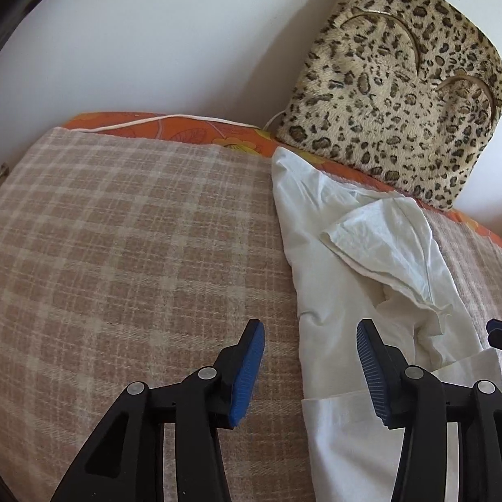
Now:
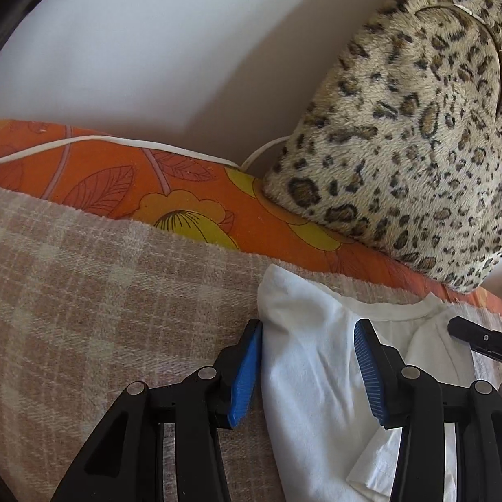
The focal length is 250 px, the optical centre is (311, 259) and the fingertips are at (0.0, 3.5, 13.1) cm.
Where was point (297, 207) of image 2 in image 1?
[295, 143]
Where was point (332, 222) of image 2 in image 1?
[317, 149]
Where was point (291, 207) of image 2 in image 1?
[292, 143]
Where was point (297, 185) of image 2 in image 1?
[293, 130]
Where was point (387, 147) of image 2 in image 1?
[341, 103]
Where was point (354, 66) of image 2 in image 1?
[312, 64]
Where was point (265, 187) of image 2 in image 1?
[277, 134]
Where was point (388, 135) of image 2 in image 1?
[340, 97]
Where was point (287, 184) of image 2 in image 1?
[288, 130]
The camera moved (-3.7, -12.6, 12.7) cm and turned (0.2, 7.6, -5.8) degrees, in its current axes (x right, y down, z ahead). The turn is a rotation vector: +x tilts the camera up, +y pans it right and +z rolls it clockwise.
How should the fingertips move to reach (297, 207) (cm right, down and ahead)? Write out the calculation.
Match in image 1: (295, 143)
Lens distortion: too large to triangulate
Estimated depth ≈ 19.2 cm
Right of the camera = (x − centre x) × depth / focal length = (297 − 311) × 19.2 / 250 = -1.1 cm
Down from the camera = (y − centre y) × depth / focal length = (207 − 259) × 19.2 / 250 = -4.0 cm
From the fingertips = (right, down, depth) − fingertips = (-1.1, -4.0, 19.2) − (0.0, 3.5, 13.1) = (-1.1, -7.5, 6.1) cm
Between the fingers? no
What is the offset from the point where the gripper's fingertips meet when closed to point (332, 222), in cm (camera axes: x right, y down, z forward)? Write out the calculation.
Match in image 1: (317, 149)
Lens distortion: too large to triangulate
Estimated depth ≈ 20.5 cm
Right of the camera = (x − centre x) × depth / focal length = (332 − 311) × 20.5 / 250 = 1.7 cm
Down from the camera = (y − centre y) × depth / focal length = (222 − 259) × 20.5 / 250 = -3.0 cm
From the fingertips = (right, down, depth) − fingertips = (1.7, -3.0, 20.5) − (0.0, 3.5, 13.1) = (1.7, -6.5, 7.4) cm
Between the fingers? no
